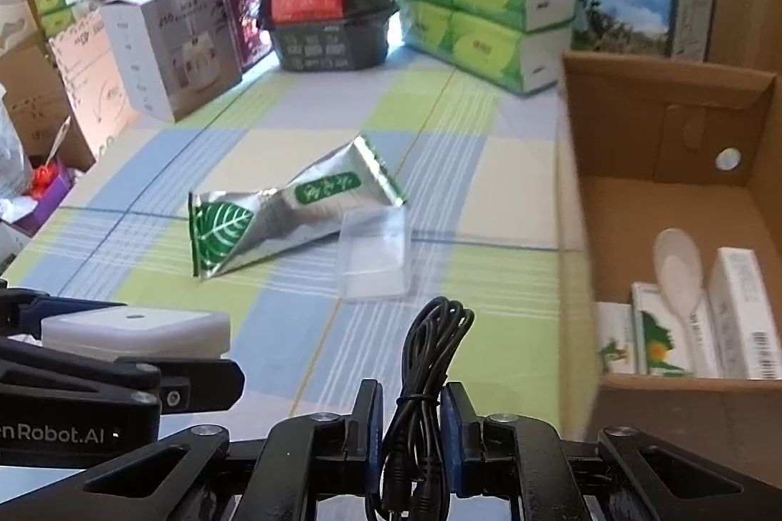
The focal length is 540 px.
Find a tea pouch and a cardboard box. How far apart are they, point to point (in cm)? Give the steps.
Tea pouch: at (287, 211), depth ≈ 45.0 cm
Cardboard box: at (577, 229), depth ≈ 26.4 cm
Difference in the image plane ≈ 19.2 cm
Depth difference = 45.0 − 26.4 = 18.6 cm
Distance = √(difference in the image plane² + depth difference²) = √(19.2² + 18.6²) = 26.7 cm
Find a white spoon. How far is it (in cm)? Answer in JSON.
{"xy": [681, 272], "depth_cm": 34.0}
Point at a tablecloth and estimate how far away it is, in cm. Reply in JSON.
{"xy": [283, 330], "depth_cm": 39.9}
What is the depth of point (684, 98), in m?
0.417
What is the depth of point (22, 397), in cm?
9.5
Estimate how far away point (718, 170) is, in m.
0.461
